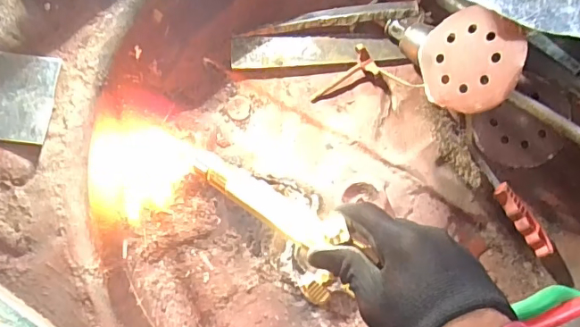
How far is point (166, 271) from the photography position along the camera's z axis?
0.606 m

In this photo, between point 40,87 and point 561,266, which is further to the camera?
point 561,266

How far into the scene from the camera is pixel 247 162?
2.049 feet

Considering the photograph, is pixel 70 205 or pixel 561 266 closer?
pixel 70 205

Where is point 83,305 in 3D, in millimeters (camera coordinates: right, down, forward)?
(-199, 136, 478)

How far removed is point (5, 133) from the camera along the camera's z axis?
48.9 centimetres

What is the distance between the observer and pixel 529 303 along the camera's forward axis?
1.249ft

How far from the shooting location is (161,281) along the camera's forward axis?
598mm

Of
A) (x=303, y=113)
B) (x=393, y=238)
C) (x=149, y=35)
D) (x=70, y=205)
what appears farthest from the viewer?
(x=303, y=113)

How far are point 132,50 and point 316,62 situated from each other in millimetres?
225

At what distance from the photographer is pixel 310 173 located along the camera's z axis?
60.6 cm

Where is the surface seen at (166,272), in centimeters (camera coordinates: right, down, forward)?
(-15.1, 13.2, 60.6)

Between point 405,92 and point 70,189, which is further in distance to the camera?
point 405,92

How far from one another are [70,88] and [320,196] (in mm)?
297

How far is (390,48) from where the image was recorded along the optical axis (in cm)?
62.7

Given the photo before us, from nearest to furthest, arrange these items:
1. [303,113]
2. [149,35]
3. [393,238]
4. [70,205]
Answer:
[393,238] → [70,205] → [149,35] → [303,113]

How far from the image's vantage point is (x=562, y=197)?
611 mm

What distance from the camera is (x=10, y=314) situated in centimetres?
25.4

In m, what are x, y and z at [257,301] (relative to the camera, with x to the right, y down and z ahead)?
(-0.040, 0.170, 0.612)

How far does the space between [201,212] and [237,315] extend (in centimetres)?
13.5

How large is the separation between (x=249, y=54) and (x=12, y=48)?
0.265 m

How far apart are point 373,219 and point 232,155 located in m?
0.312

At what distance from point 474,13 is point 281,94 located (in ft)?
0.801
